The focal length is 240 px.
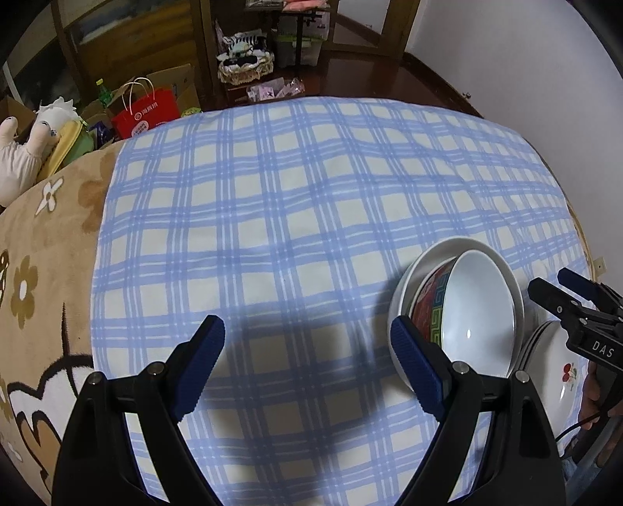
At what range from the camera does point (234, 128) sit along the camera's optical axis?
0.276 m

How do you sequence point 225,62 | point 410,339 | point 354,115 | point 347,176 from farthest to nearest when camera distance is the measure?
point 225,62 > point 354,115 > point 347,176 > point 410,339

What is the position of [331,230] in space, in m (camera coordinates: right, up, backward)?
(0.021, 0.022, -0.226)

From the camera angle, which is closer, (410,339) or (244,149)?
(410,339)

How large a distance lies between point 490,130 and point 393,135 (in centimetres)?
27.2

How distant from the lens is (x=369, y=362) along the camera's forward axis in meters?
0.180

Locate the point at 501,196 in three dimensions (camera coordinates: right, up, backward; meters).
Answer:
(0.293, 0.087, -0.269)

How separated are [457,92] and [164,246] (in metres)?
1.873

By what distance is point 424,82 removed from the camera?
1.374 metres

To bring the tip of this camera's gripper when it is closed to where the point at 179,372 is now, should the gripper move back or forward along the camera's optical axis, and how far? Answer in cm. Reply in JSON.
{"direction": "back", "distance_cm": 6.5}

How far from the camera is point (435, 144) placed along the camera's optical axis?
11.50 inches

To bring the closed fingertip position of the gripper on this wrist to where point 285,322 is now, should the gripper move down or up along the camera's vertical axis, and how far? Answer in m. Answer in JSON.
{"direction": "down", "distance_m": 0.021}

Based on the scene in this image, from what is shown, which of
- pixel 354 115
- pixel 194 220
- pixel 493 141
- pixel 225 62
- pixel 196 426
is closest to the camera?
pixel 196 426

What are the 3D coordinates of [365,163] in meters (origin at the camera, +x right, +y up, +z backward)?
(0.065, 0.103, -0.254)

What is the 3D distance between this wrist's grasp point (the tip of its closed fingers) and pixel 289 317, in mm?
66

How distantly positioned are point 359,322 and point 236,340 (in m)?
0.103

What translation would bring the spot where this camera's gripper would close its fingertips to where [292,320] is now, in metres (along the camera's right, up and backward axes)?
(-0.013, -0.020, -0.060)

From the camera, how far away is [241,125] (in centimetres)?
27.8

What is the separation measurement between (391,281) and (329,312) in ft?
0.208

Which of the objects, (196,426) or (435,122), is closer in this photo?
(196,426)

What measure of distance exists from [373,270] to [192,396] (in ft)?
0.587

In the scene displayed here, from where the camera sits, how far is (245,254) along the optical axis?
0.706 ft

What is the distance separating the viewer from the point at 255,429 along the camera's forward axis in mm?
153

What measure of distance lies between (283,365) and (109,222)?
0.246 metres

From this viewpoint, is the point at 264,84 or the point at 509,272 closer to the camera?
the point at 509,272

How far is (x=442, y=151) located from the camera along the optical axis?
11.36 inches

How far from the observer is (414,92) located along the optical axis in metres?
1.242
